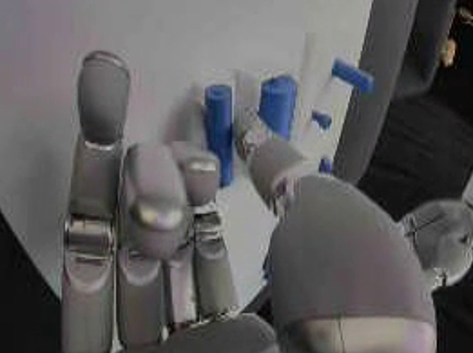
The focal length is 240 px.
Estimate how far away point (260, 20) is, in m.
0.144
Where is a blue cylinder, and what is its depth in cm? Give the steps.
Location: (276, 95)
Opposite edges: (259, 103), (294, 107)
Size in pixels = sqrt((294 - 259)^2 + (107 - 103)^2) = 35 px
Actual size ≈ 2.2 cm
Depth = focal length * actual size / size in pixels = 240 * 2.2 / 35 = 15.1 cm
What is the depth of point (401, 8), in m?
0.385
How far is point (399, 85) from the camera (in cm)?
112.7
